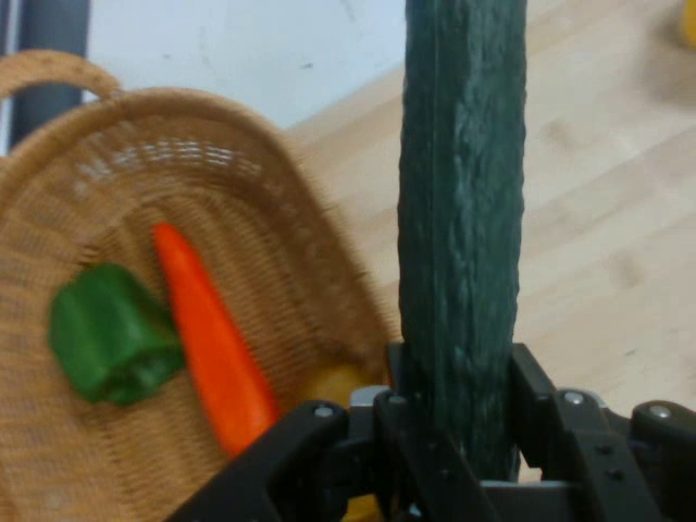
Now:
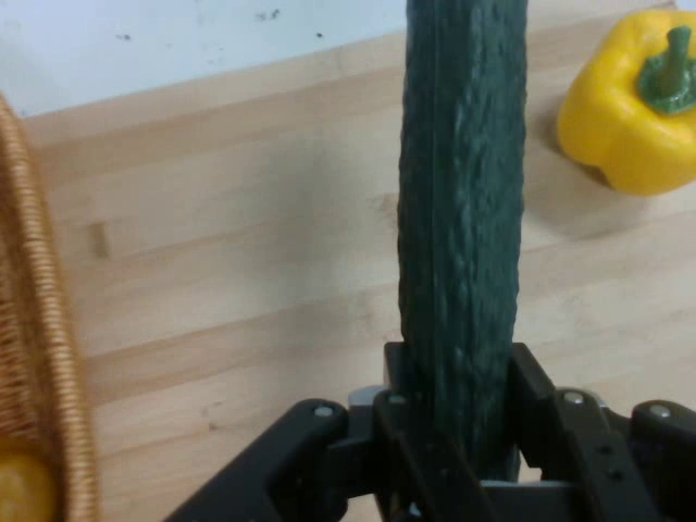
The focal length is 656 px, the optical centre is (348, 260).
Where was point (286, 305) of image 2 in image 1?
hidden
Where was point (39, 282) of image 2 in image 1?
[338, 235]
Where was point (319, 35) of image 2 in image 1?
hidden
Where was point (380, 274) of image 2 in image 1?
[563, 183]
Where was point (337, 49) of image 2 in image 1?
hidden
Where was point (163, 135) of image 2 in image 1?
[366, 127]
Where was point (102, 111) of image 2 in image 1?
[317, 123]
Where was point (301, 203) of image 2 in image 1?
hidden
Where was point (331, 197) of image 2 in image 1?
hidden
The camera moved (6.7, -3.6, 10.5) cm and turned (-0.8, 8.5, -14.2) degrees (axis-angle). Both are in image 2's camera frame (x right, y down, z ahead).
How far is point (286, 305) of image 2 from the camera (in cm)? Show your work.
Match in image 1: hidden, so can't triangulate
Estimated depth ≈ 33.1 cm
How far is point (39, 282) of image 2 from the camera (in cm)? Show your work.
Match in image 1: (338, 235)
Lens distortion: small
With the camera's turn undone = (338, 235) rotated by (0.8, -8.5, 14.2) degrees = (248, 212)
Parallax in x = 248 − 39 = 209 px
Pixels from centre = 248 − 348 = -100 px
Depth = (focal length × move right − pixels from centre × move ahead) ÷ parallax = (656 × 6.7 − (-100) × 10.5) ÷ 209 = (4395.2 − (-1050)) ÷ 209 = 5445.2 ÷ 209 = 26.1 cm
